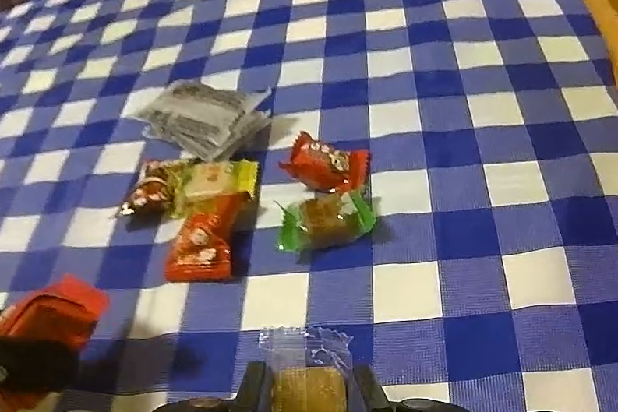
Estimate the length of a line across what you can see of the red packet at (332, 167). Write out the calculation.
Physical size ≈ 3.9 cm
Endpoints: (290, 155), (365, 178)
Apparent size = sqrt((365 - 290)^2 + (178 - 155)^2) = 78 px
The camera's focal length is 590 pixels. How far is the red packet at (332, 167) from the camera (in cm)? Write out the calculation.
Distance from the camera = focal length * physical size / apparent size = 590 * 3.9 / 78 = 29.5 cm
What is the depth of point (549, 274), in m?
0.23
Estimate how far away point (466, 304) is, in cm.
22.9
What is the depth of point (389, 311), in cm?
23.4
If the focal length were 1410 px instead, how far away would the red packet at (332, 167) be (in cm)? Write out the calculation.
Distance from the camera = focal length * physical size / apparent size = 1410 * 3.9 / 78 = 70.5 cm
